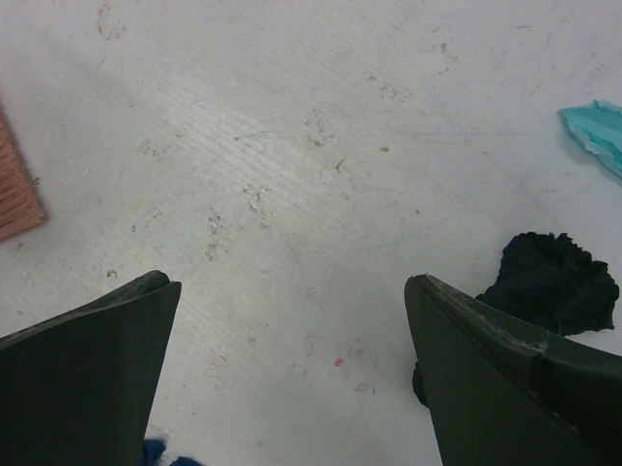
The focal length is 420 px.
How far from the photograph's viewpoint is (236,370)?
252 mm

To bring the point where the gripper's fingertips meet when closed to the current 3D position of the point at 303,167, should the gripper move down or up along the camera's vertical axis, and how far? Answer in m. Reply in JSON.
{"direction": "up", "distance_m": 0.058}

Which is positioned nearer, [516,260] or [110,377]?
[110,377]

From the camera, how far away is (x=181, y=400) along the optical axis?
251mm

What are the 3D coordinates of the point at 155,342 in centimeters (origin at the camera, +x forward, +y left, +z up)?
(12.6, 4.7, -3.3)

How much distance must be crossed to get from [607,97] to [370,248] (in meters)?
0.171

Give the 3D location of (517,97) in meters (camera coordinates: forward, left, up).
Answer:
(0.260, -0.126, 0.083)

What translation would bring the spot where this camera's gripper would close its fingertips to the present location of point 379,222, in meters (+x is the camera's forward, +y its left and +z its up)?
(0.107, -0.049, 0.024)

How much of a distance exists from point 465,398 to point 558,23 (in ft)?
0.853

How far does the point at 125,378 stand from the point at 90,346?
0.87 inches

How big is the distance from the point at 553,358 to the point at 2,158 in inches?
12.33

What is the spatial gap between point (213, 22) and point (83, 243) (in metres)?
0.162

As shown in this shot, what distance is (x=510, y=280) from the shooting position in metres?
0.243

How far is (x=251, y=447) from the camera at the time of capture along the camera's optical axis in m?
0.248

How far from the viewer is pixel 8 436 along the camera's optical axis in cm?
6.2

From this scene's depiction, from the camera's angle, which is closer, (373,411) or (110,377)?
(110,377)

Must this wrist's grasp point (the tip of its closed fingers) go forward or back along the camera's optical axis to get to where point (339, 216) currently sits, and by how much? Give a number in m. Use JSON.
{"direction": "forward", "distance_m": 0.108}

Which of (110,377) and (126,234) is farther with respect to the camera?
(126,234)

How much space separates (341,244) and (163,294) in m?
0.138

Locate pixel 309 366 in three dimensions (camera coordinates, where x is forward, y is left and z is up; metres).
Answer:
(0.251, 0.001, -0.079)

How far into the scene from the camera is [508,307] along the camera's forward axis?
0.790 feet

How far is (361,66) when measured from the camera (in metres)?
0.263

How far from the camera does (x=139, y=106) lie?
0.263m

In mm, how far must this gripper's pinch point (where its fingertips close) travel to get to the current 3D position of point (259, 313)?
111

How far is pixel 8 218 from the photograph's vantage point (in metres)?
0.259
